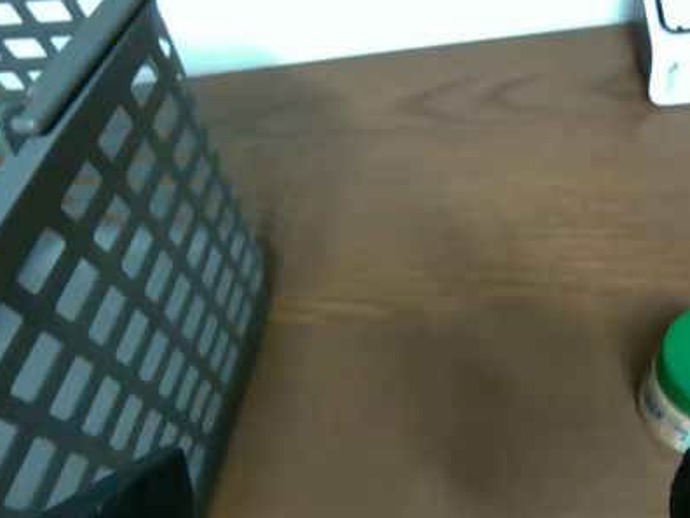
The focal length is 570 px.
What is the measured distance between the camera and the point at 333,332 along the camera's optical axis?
0.46 metres

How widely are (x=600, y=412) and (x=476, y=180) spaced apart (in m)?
0.23

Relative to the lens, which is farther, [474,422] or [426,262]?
[426,262]

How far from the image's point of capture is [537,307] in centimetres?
42.3

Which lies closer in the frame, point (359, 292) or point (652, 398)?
point (652, 398)

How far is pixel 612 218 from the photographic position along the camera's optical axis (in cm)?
44.9

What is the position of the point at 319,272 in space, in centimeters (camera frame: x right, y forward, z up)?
(-2.0, 49.7, -1.2)

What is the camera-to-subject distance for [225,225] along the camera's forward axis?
1.272ft

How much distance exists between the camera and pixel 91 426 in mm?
272

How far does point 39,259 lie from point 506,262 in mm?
330

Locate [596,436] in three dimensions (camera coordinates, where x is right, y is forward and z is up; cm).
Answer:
(17.0, 35.9, -12.0)

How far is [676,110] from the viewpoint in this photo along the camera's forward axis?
49.6cm

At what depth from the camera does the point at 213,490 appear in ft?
1.35

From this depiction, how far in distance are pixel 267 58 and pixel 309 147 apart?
0.16 m

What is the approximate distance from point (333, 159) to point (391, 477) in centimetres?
31.4

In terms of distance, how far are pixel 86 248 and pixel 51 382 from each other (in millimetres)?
58

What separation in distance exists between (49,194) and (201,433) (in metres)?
0.20

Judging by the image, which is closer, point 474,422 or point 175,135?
point 175,135

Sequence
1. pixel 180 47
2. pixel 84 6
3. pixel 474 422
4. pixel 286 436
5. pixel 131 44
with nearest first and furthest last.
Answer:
pixel 131 44
pixel 84 6
pixel 474 422
pixel 286 436
pixel 180 47

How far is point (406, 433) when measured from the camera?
1.303 feet

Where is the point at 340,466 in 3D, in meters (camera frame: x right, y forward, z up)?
(-0.002, 0.397, -0.145)

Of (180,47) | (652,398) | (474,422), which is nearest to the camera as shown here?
(652,398)

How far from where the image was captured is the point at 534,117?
536 mm
